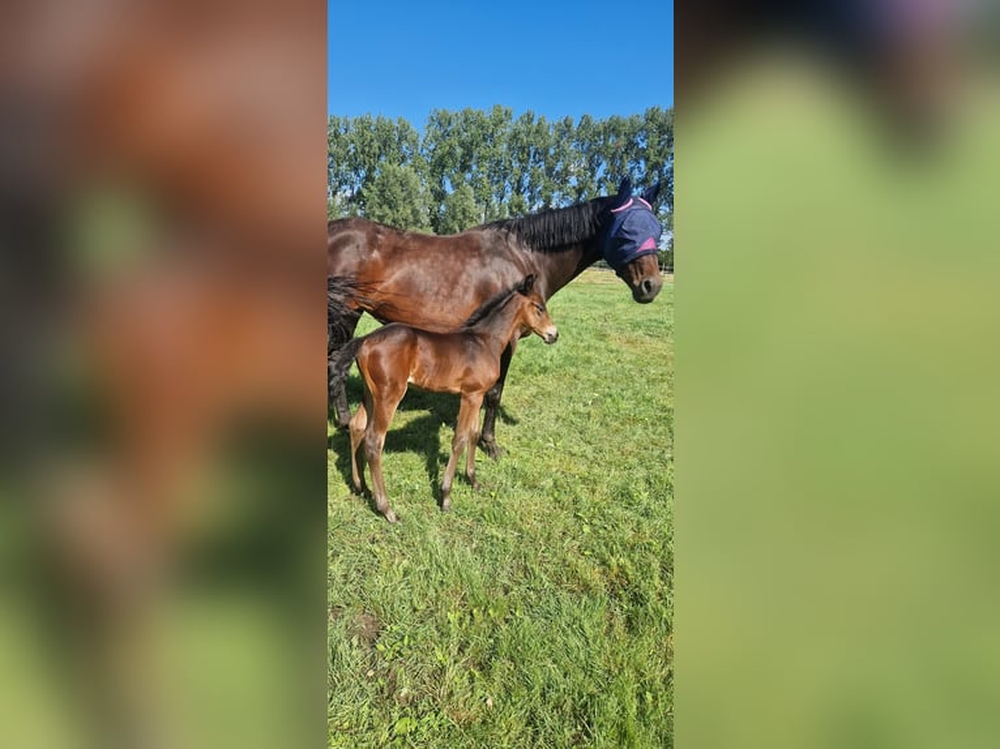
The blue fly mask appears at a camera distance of 3.7 metres.
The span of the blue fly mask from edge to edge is 0.3 metres.
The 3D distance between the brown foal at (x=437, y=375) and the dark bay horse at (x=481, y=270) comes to 1.0 metres.
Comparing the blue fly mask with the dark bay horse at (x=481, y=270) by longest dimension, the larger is the dark bay horse.
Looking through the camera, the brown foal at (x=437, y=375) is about 3.4 metres away.
